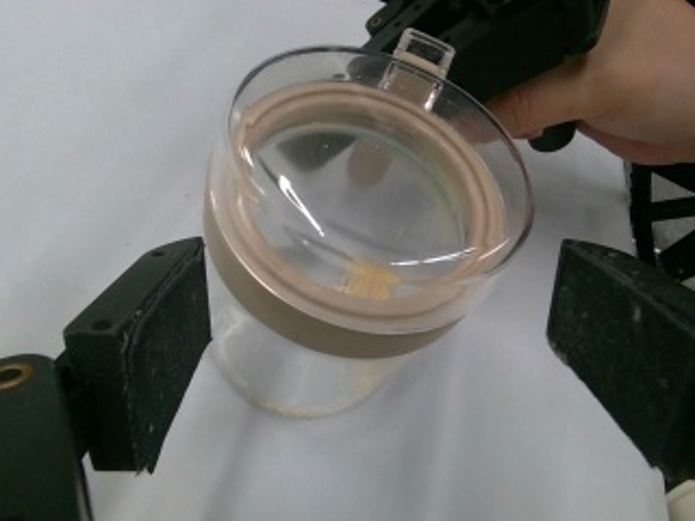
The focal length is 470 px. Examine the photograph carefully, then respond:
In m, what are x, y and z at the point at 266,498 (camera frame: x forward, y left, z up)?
(0.160, 0.028, -0.082)

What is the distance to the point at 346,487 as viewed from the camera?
0.170 metres

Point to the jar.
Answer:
[307,359]

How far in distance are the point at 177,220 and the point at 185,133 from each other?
0.056m

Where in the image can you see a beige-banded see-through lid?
(365, 205)

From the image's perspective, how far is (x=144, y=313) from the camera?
7.1cm

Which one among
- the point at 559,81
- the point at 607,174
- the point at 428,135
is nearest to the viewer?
the point at 428,135

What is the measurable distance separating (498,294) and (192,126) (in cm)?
18.0

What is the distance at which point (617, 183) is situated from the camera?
0.323 m

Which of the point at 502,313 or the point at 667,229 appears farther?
the point at 667,229

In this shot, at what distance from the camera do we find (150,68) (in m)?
0.258

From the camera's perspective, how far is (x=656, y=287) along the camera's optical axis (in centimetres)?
7.9

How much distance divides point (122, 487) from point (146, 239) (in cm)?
9.8

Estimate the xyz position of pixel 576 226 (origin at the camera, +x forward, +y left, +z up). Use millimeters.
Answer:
(287, -137, 20)

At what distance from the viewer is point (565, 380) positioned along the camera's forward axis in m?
0.224

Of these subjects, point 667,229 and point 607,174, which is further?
point 667,229

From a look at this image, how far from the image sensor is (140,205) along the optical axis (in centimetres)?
20.9

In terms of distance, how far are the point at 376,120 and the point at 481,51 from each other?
0.052 m

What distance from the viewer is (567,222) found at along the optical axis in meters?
0.287
